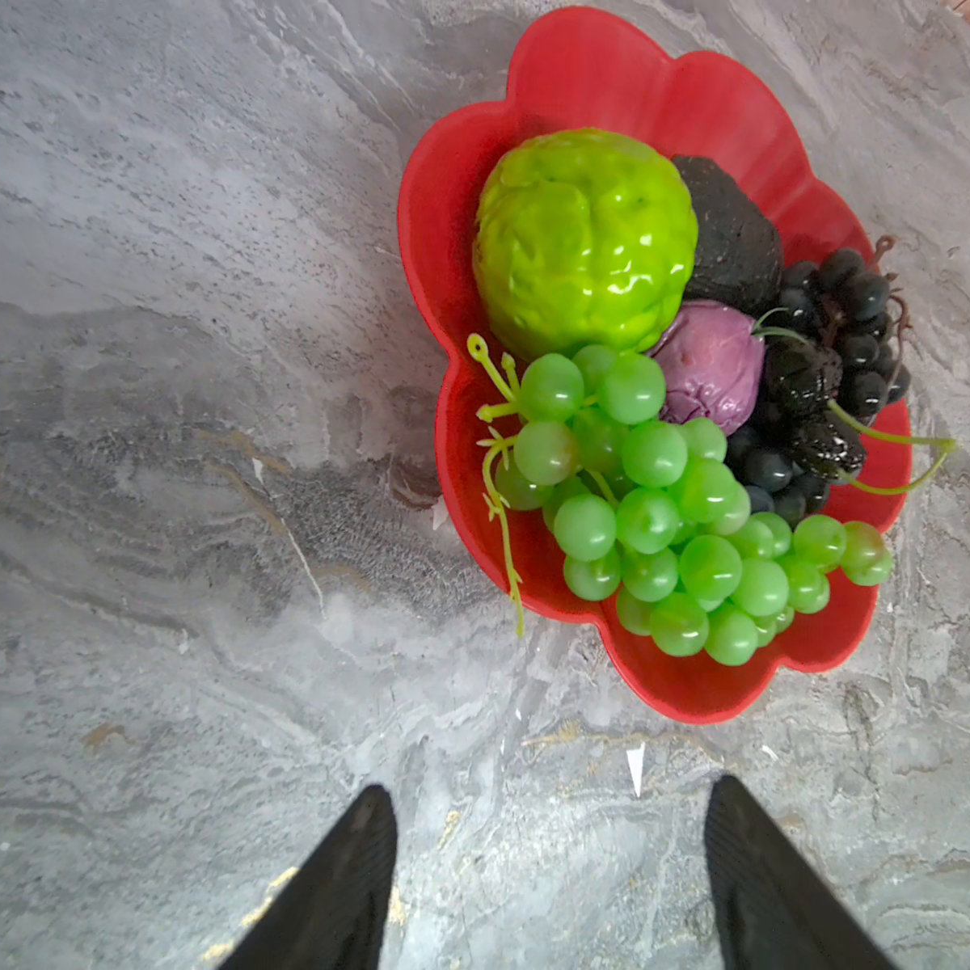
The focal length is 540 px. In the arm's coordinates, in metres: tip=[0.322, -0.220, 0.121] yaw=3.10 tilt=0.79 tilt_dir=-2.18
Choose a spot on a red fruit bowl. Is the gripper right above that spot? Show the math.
Red fruit bowl: at (596, 67)
Spot straight below the gripper: (394, 711)
Gap right in the image ≈ 0.052 m
Gap up in the image ≈ 0.218 m
Image right, in the arm's axes = (cos(yaw), sin(yaw)) = (cos(3.10), sin(3.10)) = (-0.999, 0.042)
Image up, in the arm's axes = (-sin(yaw), cos(yaw)) = (-0.042, -0.999)
Move = gap right × image right + gap up × image up = 0.052 × (-0.999, 0.042) + 0.218 × (-0.042, -0.999) = (-0.061, -0.216) m
Goal = tip + move = (0.322, -0.220) + (-0.061, -0.216) = (0.261, -0.436) m
Distance to move = √((-0.061)² + (-0.216)²) = 0.224 m
Lined up (within 0.02 m)? 0.224 ≥ 0.02, so no
